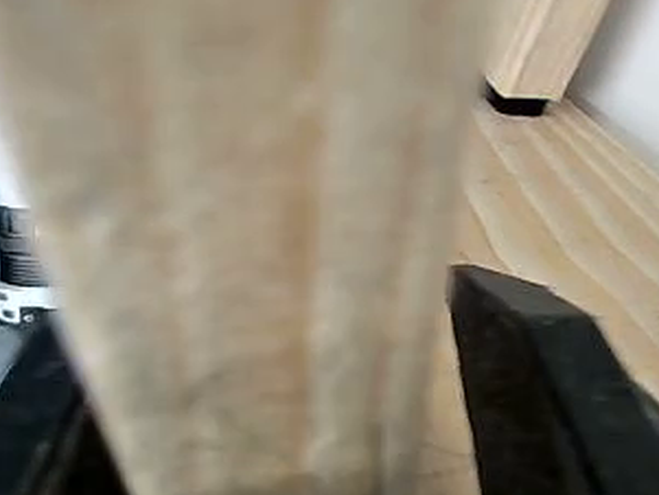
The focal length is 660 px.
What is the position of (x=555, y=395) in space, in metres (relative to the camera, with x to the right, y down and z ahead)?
(0.021, 0.014, 0.063)

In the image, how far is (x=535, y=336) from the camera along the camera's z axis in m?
0.070

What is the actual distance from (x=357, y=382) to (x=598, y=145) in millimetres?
211

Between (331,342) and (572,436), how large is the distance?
0.023 metres

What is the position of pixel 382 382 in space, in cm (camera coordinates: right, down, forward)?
(0.5, 1.2, 6.0)

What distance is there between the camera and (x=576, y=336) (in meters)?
0.071

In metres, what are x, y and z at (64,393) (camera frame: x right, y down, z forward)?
(-0.025, 0.014, 0.061)

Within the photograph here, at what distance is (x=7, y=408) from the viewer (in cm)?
6.0

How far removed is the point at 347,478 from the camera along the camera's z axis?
0.212 feet

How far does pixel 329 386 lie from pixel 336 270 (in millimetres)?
11

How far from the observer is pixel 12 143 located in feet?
0.159

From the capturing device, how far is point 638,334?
143 mm

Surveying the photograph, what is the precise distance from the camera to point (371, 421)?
6.2cm

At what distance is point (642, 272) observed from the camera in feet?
0.552

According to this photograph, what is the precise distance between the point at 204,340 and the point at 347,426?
0.053 feet

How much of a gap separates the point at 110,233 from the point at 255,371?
0.056 ft

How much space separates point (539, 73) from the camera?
0.251m
